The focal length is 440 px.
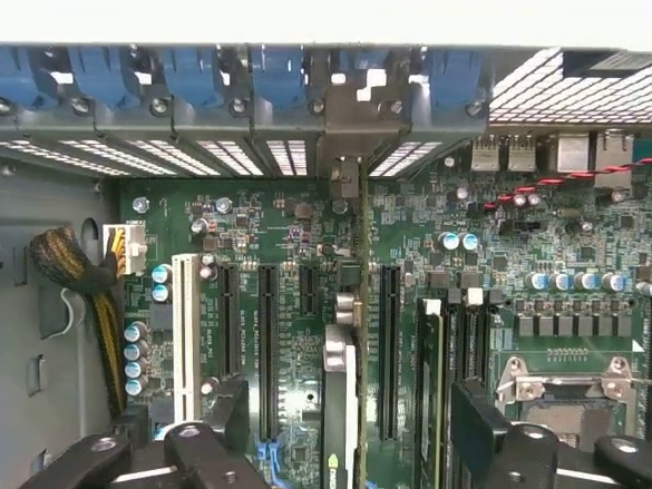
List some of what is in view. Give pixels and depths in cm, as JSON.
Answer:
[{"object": "gpu", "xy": [347, 359], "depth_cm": 15.9}, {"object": "CPU socket", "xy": [564, 387], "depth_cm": 22.8}, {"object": "motherboard", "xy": [302, 231], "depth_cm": 22.4}]

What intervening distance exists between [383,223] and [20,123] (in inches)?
6.20

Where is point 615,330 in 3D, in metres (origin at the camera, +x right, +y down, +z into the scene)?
(0.150, 0.045, 0.225)

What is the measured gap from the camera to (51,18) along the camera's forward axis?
0.237ft

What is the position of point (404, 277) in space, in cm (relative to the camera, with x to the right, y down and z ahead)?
(4.0, 1.7, 22.5)

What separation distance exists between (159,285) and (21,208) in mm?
74

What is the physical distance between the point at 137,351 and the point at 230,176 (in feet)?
0.323

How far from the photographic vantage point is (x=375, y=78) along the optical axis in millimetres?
113

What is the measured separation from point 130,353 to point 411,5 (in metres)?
0.204

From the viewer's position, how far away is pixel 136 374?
0.216 m

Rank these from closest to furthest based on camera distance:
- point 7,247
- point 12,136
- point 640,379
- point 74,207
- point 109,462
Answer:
point 109,462, point 12,136, point 7,247, point 74,207, point 640,379

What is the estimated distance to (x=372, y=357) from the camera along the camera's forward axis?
0.224m

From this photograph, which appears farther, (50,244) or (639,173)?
(639,173)

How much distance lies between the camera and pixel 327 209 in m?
0.224

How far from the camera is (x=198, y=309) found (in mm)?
220

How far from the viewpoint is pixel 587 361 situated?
0.753 feet

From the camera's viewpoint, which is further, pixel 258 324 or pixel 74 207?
pixel 258 324

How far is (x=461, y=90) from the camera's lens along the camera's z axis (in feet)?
0.342
